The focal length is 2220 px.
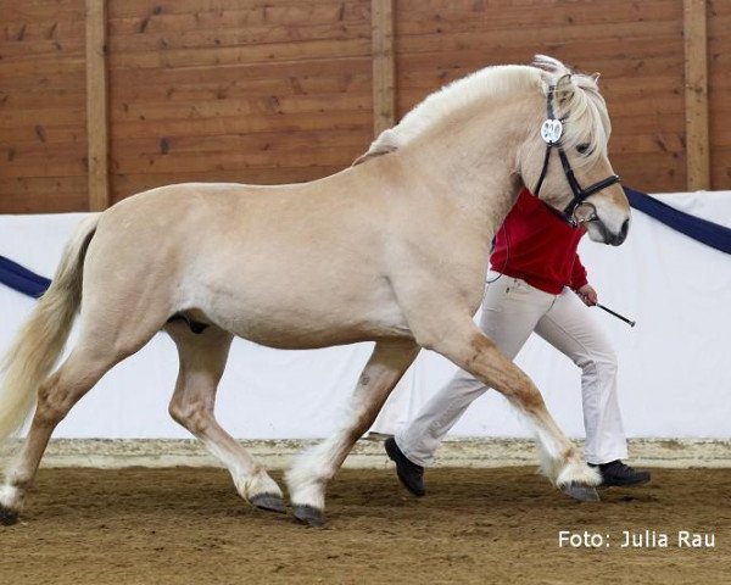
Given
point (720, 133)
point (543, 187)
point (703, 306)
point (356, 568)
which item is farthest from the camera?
point (720, 133)

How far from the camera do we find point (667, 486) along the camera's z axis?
390 inches

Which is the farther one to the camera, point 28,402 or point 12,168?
point 12,168

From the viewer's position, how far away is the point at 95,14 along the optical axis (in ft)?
49.8

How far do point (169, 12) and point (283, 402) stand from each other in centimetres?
399

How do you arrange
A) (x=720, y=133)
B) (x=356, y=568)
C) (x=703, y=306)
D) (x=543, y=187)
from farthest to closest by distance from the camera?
(x=720, y=133)
(x=703, y=306)
(x=543, y=187)
(x=356, y=568)

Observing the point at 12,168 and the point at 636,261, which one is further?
the point at 12,168

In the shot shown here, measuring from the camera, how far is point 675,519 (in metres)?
8.00

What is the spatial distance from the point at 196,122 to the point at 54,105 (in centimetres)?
110

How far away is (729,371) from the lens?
36.8ft

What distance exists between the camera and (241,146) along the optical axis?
14969mm

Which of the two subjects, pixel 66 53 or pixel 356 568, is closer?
pixel 356 568

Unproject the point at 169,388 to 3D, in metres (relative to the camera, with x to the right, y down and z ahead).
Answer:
(-1.09, 0.53, 12.37)

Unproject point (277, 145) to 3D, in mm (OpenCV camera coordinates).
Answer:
(-591, -981, 14867)

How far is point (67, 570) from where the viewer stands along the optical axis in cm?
662

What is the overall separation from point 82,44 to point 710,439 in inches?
240

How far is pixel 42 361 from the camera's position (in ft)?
29.1

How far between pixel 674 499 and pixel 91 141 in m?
7.04

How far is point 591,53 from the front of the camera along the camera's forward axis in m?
13.9

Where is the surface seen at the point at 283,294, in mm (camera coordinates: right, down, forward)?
(-297, 7, 8031)

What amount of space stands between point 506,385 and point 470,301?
35 centimetres

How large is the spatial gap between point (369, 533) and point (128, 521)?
45.4 inches

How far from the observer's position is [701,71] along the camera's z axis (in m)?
13.4
